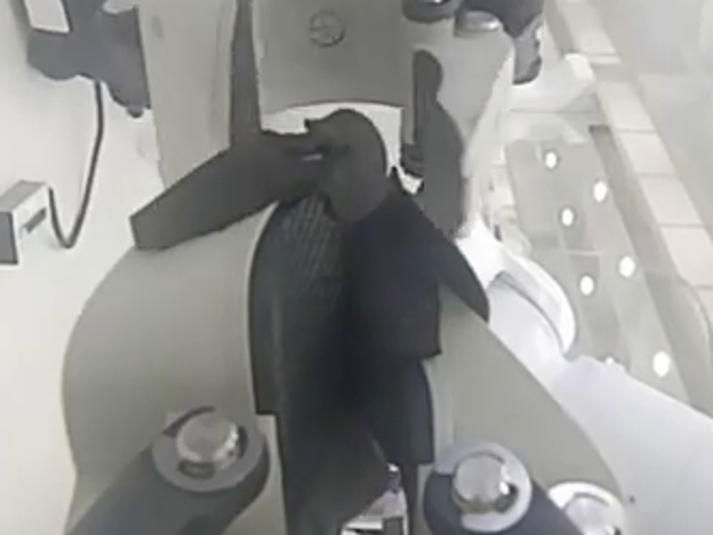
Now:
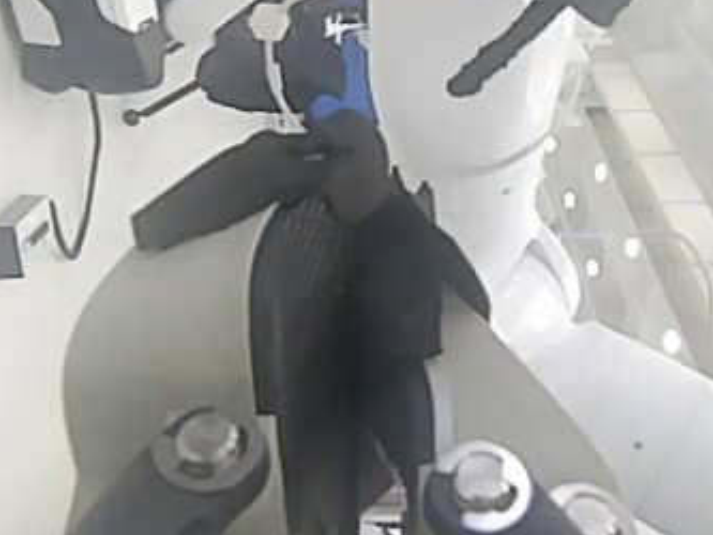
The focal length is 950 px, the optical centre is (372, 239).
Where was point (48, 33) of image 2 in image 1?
[56, 19]
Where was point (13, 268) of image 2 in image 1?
[8, 254]
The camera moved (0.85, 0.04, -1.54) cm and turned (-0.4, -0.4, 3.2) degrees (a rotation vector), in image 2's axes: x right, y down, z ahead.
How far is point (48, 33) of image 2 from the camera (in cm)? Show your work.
Same point in image 1: (56, 19)
Lens distortion: small
Without the rotation = (56, 19) rotated by (0.4, 0.4, -3.2) degrees = (51, 30)
Shift in x = 51 - 48 = 3 px, too small to triangulate
Estimated depth ≈ 235.6 cm
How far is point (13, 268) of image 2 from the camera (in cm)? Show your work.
Same point in image 1: (8, 254)
Lens distortion: small
Without the rotation = (8, 254) rotated by (0.4, 0.4, -3.2) degrees = (17, 267)
Shift in x = 17 - 13 = 4 px, too small to triangulate
Estimated depth ≈ 226.7 cm
